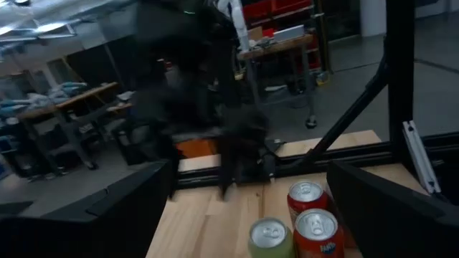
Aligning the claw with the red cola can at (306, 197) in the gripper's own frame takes 106 mm to the right and 165 mm down.
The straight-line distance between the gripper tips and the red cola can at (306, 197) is 285 mm.
